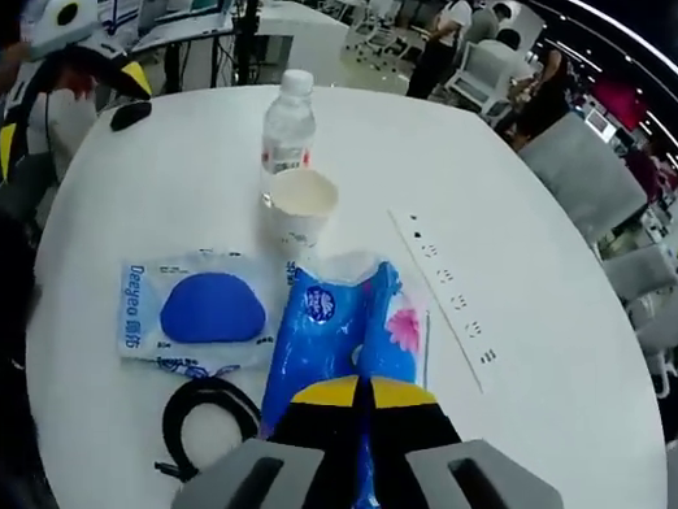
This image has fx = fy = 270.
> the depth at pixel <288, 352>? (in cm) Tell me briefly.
Around 15 cm.
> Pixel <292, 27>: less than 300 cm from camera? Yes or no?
Yes
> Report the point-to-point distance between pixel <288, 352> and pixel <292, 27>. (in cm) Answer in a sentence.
It's about 203 cm.
